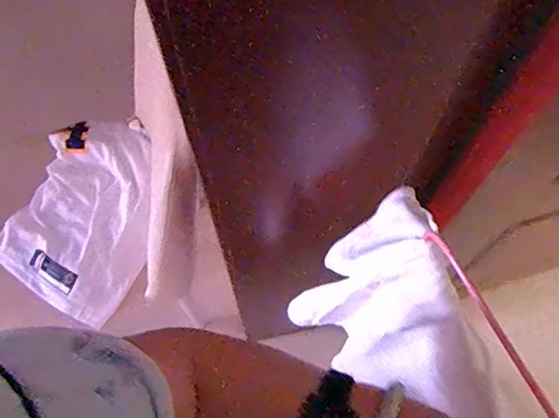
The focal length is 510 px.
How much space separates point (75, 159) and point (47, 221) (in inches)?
5.35

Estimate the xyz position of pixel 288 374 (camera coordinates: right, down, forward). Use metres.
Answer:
(0.007, 0.125, 0.382)

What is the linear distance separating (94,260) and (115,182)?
162 mm

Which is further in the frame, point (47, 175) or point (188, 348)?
point (47, 175)

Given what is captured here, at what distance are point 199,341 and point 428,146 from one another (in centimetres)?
41.2

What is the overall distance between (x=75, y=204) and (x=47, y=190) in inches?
2.49

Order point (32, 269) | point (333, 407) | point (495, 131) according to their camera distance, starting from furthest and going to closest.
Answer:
1. point (32, 269)
2. point (495, 131)
3. point (333, 407)

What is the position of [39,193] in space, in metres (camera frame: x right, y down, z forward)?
(-0.487, -0.032, 1.017)

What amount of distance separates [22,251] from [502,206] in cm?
87.4

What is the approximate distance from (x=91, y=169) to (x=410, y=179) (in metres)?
0.643

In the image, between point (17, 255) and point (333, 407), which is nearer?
point (333, 407)

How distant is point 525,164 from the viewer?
0.728 metres

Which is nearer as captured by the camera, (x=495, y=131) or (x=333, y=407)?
(x=333, y=407)

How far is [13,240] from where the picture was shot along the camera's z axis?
3.223 feet

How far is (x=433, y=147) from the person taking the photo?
0.659 m

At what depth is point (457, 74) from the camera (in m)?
0.597

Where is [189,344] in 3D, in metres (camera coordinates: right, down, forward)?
(-0.067, 0.102, 0.376)

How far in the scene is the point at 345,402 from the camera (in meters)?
0.361

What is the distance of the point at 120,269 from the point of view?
39.21 inches

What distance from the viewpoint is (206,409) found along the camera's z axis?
37.9 centimetres

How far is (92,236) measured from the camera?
98.7 cm

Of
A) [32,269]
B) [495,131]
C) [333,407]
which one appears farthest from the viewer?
[32,269]

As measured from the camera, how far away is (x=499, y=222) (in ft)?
2.650
